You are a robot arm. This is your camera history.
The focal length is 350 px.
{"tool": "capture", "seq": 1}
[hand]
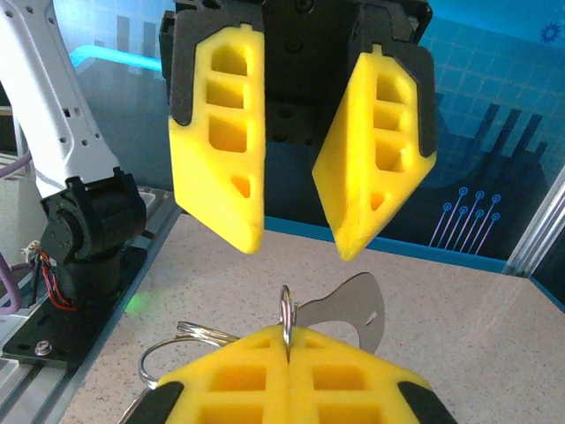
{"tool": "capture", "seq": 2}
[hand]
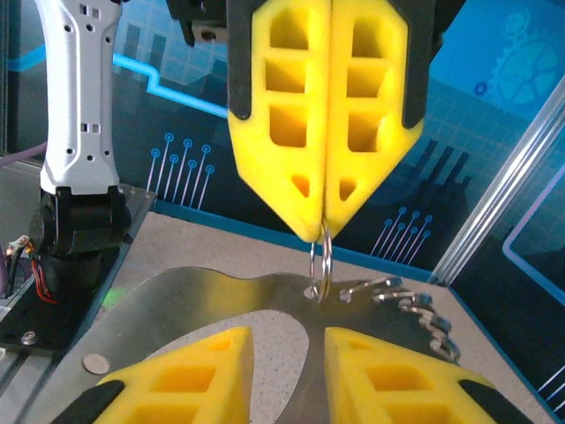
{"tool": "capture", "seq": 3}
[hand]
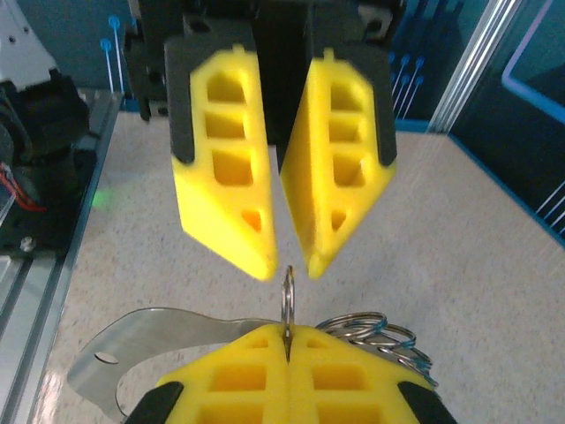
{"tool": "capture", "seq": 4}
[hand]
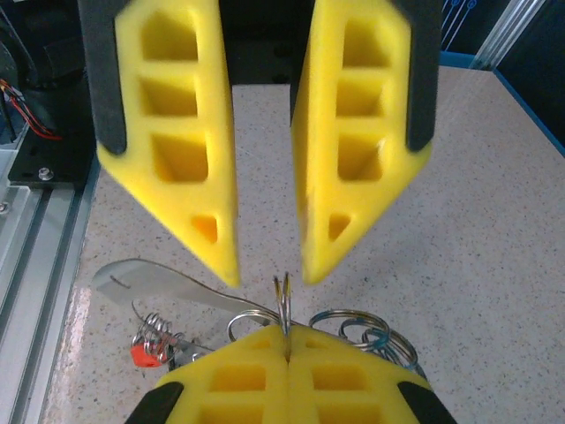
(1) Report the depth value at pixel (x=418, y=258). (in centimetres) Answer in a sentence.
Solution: It's 39.3 centimeters away.
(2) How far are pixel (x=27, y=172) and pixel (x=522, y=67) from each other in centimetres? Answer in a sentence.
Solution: They're about 87.2 centimeters apart.
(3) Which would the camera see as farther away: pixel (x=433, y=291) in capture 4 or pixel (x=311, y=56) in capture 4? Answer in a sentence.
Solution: Pixel (x=433, y=291) in capture 4 lies farther out.
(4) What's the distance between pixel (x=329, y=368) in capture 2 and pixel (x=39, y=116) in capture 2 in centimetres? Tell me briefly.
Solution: Close to 74.5 centimeters.
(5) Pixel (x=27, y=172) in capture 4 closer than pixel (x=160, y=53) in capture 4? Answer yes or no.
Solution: no
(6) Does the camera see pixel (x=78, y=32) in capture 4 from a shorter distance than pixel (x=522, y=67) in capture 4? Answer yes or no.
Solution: yes
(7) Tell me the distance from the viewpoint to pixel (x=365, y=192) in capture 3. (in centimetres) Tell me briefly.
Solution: Close to 9.9 centimeters.
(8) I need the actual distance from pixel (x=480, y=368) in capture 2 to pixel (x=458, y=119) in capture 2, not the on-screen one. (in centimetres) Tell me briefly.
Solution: Around 48.8 centimeters.
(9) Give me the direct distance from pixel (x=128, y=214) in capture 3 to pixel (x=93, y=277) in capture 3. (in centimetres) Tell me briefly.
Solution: Roughly 10.2 centimeters in a straight line.
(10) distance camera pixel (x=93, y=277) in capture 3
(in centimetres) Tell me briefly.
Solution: About 35.8 centimeters.
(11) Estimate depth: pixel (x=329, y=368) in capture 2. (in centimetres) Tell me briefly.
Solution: Estimated at 8.6 centimeters.
